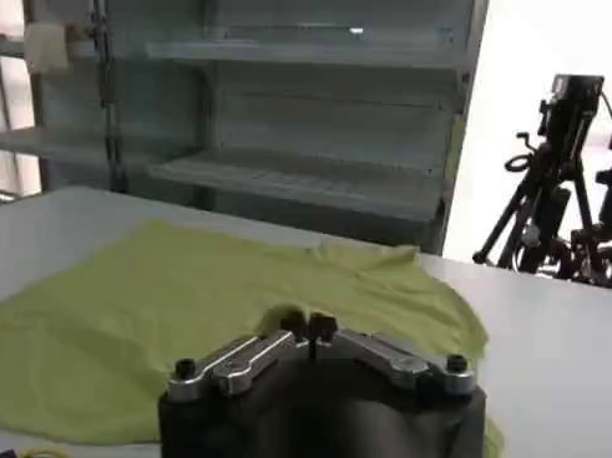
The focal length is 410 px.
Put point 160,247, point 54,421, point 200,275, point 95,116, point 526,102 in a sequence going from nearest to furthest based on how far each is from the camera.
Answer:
point 54,421, point 200,275, point 160,247, point 526,102, point 95,116

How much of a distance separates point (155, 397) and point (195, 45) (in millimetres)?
1052

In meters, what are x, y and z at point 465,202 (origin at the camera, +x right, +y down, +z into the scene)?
(0.534, -0.089, 1.396)

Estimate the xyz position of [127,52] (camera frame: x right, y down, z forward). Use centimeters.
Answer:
(-52.0, -51.3, 119.6)

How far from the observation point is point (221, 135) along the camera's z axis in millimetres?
1611

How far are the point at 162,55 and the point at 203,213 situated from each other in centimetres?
69.7

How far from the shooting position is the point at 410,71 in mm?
1301

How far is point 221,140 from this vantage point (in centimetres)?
162.0

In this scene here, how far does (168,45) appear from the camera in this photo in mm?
1187

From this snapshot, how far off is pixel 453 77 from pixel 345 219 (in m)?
0.567

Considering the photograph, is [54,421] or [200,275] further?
[200,275]

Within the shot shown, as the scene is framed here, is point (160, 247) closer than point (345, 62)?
Yes

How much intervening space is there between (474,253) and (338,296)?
1.050m

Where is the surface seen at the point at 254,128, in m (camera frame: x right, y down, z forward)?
(-0.193, -0.374, 1.553)

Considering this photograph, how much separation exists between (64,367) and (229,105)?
4.400 ft

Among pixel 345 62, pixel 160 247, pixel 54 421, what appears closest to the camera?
pixel 54 421

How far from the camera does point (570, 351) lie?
42.5cm

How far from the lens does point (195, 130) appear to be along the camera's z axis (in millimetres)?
1556

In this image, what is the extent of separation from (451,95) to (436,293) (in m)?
0.951

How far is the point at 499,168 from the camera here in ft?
4.365

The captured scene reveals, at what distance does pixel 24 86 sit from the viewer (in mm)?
2308

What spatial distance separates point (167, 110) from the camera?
1398 millimetres

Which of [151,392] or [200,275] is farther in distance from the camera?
[200,275]
